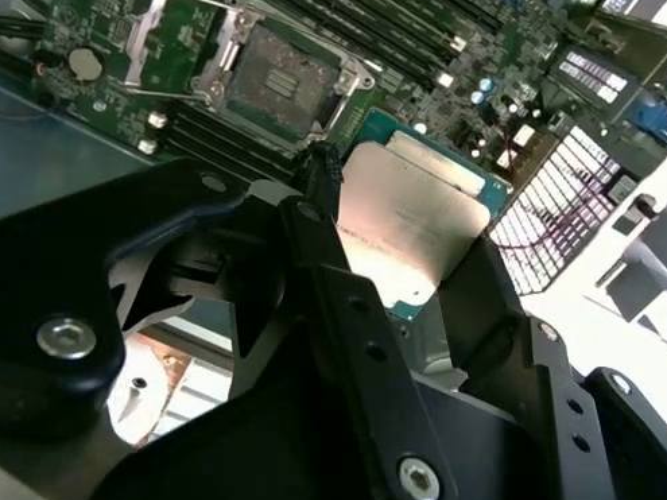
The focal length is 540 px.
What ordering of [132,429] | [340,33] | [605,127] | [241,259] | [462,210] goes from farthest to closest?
1. [132,429]
2. [340,33]
3. [605,127]
4. [462,210]
5. [241,259]

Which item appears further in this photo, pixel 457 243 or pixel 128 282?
pixel 457 243

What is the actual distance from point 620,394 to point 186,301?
9.1 centimetres

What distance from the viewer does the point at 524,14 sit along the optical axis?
317 mm

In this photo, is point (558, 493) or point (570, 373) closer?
point (558, 493)

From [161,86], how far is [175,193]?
0.929 feet

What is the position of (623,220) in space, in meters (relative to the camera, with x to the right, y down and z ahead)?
(0.123, -0.013, 0.219)

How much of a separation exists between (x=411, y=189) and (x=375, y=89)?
0.217 metres

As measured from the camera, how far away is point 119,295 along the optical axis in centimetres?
9.1

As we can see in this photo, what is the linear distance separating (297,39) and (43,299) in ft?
0.971

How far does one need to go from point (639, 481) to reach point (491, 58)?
290 mm

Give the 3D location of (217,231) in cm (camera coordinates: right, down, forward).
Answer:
(-2.3, -0.4, 10.8)

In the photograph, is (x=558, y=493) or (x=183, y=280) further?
(x=183, y=280)

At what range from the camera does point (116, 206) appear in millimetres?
91

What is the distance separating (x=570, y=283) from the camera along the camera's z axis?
235mm

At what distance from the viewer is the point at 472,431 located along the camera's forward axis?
85 mm

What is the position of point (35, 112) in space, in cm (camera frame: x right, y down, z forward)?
(-19.3, -8.9, 35.4)

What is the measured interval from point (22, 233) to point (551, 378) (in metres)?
0.092

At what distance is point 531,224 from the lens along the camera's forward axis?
30.0 centimetres

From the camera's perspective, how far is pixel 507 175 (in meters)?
0.348

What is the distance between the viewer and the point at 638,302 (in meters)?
0.395

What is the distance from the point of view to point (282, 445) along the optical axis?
6.9cm

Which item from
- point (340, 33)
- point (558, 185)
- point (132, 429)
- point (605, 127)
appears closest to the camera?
point (605, 127)
